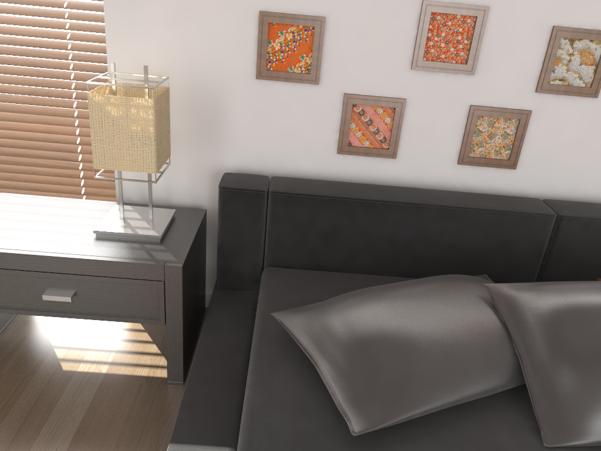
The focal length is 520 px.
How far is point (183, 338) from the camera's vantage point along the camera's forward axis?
5.05 ft

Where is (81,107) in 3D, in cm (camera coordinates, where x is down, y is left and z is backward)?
(-45, 83, -196)

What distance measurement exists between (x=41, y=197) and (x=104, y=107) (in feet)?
1.84

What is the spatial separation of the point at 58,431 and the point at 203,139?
964 mm

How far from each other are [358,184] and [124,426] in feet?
3.33

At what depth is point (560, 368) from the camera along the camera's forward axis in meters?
1.17

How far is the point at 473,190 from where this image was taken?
1809 mm

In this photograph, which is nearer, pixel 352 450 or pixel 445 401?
pixel 352 450

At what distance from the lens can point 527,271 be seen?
5.67ft

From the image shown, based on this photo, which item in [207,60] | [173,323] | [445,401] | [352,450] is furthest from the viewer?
[207,60]

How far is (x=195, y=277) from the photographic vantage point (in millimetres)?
1665

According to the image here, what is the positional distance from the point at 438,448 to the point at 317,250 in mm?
763

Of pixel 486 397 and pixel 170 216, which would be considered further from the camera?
pixel 170 216

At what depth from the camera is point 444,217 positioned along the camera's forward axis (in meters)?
1.65

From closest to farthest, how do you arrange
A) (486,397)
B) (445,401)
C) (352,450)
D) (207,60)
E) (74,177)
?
1. (352,450)
2. (445,401)
3. (486,397)
4. (207,60)
5. (74,177)

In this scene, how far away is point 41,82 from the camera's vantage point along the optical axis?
1935 millimetres

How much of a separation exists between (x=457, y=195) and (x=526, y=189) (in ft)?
0.97

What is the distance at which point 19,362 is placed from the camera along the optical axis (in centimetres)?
164

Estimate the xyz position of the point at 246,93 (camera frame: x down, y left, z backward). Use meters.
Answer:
(-0.42, 0.17, -1.67)

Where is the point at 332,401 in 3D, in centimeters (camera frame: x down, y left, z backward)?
(40, -7, -117)

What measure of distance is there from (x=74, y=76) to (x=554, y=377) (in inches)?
72.1

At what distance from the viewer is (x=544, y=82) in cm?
164

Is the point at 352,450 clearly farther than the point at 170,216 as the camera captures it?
No
